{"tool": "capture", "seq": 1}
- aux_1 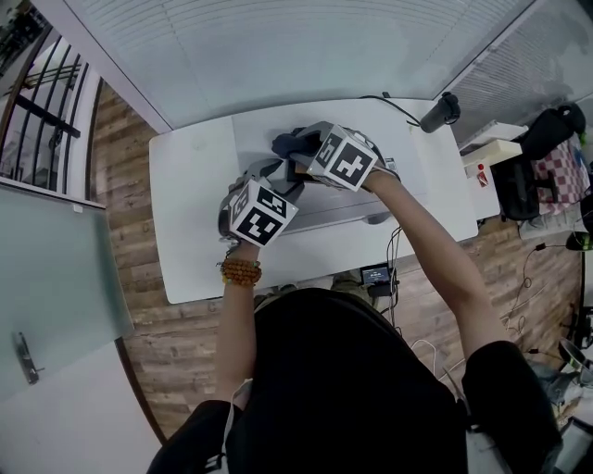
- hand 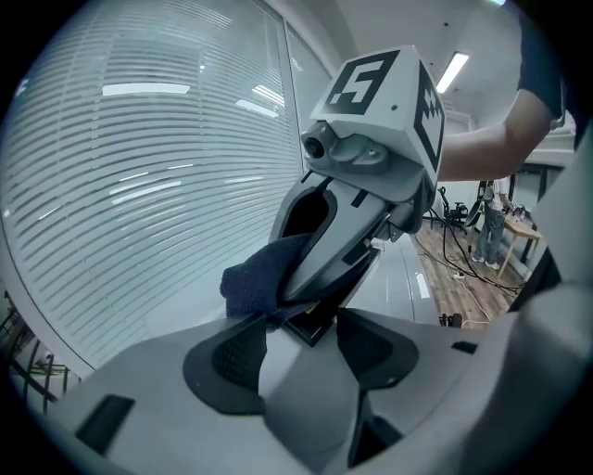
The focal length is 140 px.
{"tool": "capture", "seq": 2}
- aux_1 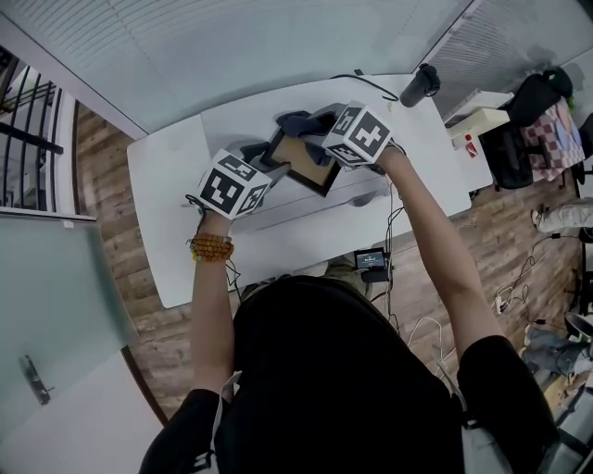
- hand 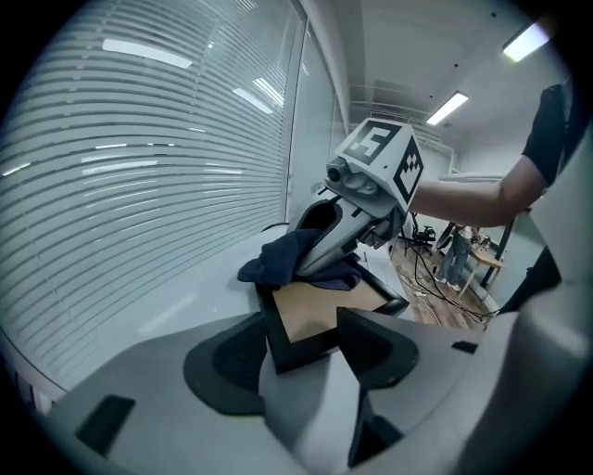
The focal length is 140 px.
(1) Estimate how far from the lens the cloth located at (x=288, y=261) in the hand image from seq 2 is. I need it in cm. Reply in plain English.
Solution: 13.5 cm or so.
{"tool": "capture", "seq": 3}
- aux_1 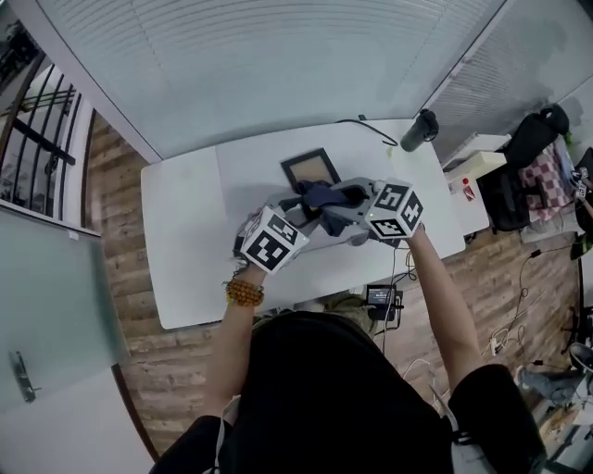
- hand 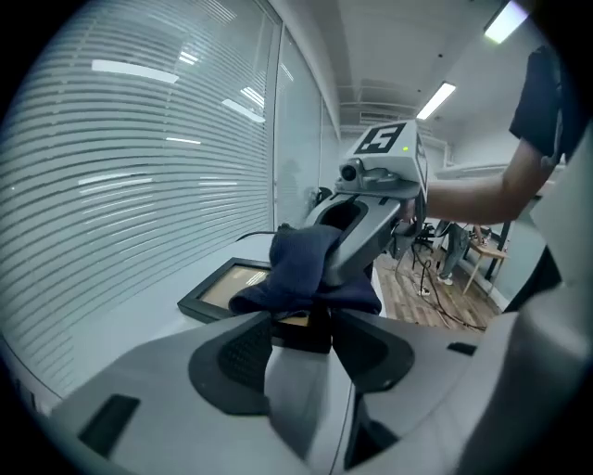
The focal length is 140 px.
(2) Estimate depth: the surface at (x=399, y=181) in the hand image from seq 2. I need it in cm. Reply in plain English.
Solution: About 10.3 cm.
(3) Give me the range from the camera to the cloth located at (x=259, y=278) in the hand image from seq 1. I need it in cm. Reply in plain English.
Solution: 10.7 cm.
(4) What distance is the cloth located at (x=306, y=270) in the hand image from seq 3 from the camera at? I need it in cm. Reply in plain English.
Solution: 10.0 cm or so.
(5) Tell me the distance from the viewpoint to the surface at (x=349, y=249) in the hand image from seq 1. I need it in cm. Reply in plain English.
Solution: 10.0 cm from the camera.
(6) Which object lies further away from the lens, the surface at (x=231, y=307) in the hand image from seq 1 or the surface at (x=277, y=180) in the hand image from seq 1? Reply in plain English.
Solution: The more distant is the surface at (x=277, y=180) in the hand image from seq 1.
